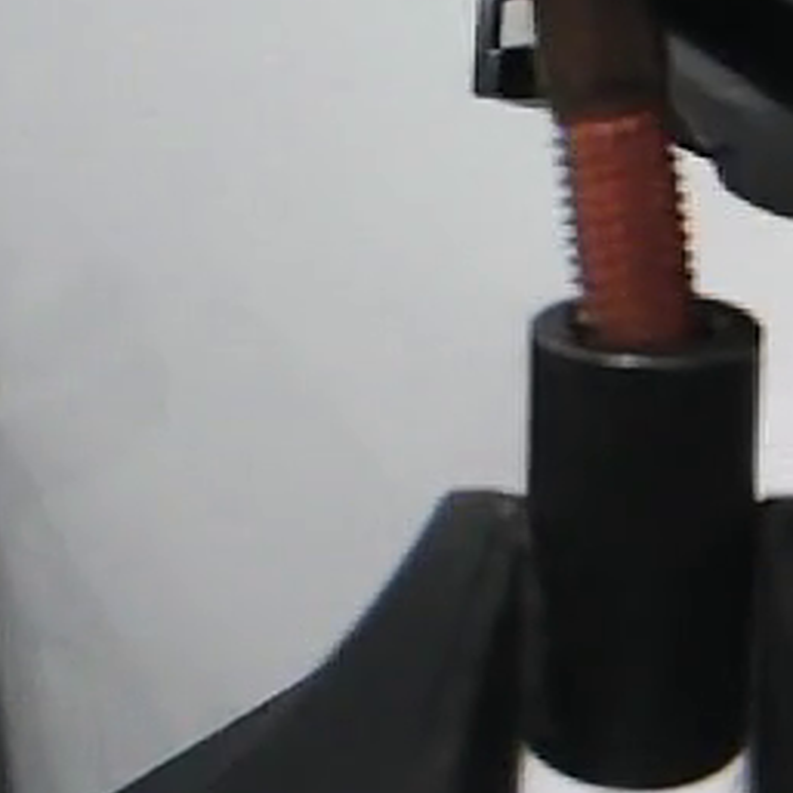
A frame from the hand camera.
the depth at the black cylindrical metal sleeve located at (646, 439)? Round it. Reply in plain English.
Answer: The black cylindrical metal sleeve located at (646, 439) has a depth from the camera of 11 centimeters.
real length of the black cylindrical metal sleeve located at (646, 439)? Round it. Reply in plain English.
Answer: The estimate for the length of the black cylindrical metal sleeve located at (646, 439) is 3 centimeters.
